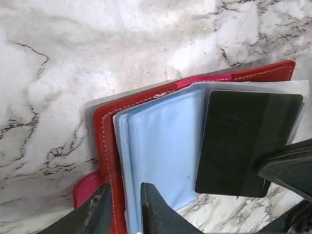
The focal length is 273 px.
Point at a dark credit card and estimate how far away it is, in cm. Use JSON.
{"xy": [248, 141], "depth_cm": 18.2}
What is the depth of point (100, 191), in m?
0.126
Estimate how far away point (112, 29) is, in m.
0.132
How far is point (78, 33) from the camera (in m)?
0.123
